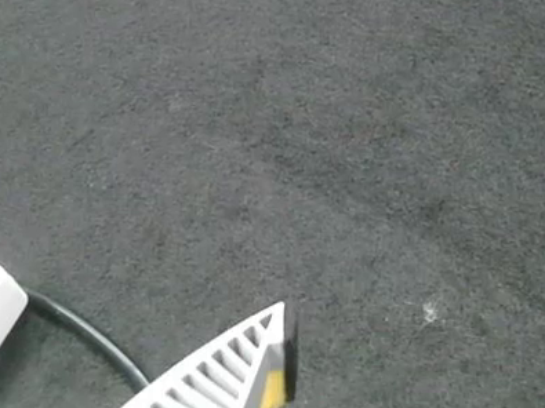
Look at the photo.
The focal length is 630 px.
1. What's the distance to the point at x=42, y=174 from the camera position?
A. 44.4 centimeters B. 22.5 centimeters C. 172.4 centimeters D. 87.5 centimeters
B
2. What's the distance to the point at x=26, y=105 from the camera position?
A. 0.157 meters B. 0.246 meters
B
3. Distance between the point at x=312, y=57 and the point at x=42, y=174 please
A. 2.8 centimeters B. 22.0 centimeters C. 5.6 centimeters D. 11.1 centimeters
D
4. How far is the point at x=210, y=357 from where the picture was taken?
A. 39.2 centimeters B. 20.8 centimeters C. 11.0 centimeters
C
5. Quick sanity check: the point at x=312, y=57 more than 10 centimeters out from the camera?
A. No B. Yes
B
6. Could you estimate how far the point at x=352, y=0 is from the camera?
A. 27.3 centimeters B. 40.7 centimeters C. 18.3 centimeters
A
